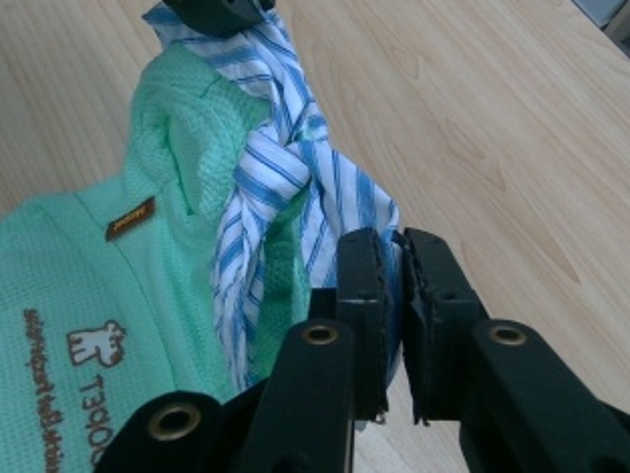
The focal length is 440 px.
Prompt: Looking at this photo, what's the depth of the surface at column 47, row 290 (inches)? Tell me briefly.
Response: Looks like 8.3 inches.

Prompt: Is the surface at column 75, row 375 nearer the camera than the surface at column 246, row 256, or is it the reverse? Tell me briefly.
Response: The surface at column 246, row 256, it seems.

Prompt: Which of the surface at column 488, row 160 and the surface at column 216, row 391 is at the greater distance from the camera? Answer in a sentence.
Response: The farther one is the surface at column 488, row 160.

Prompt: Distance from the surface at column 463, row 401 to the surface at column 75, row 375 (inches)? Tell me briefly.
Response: ~7.1 inches

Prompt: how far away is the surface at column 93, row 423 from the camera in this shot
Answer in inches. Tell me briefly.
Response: About 7.4 inches from the camera.

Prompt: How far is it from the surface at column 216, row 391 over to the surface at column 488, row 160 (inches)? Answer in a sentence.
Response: It's about 8.2 inches.

